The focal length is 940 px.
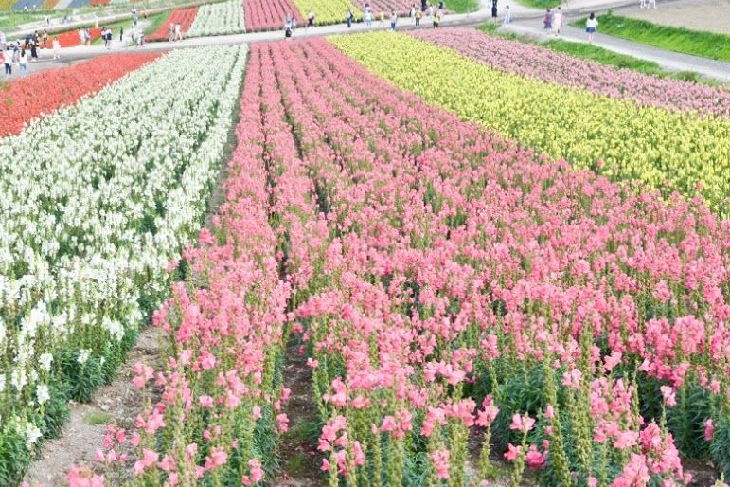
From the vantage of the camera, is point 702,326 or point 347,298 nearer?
point 702,326

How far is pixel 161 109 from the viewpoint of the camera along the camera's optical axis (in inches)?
1045

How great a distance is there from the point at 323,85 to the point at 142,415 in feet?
79.9

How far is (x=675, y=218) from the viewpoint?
13.6 meters

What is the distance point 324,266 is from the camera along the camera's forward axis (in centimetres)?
1155

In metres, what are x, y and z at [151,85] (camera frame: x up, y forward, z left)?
(5.56, 32.22, 7.56)

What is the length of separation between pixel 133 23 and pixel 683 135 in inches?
2245

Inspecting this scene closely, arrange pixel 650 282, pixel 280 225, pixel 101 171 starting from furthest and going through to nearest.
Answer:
pixel 101 171, pixel 280 225, pixel 650 282

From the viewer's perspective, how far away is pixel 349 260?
11.8 m

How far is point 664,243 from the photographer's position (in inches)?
482

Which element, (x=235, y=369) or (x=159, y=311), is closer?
(x=235, y=369)

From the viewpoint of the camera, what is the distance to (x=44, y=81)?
112ft

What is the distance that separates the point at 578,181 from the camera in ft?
53.6

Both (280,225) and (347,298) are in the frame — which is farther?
(280,225)

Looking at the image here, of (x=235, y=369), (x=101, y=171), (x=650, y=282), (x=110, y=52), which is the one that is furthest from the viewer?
(x=110, y=52)

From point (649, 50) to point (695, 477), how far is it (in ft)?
129

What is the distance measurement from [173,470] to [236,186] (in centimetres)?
1061

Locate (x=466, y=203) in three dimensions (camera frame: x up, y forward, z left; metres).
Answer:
(0.67, 15.46, -1.61)

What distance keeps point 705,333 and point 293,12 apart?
205 feet

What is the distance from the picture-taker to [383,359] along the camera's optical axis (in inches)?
287

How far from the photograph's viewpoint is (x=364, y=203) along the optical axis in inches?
607

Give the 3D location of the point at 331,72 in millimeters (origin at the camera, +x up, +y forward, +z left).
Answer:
(6373, 34599, 1258)

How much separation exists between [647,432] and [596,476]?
103 cm
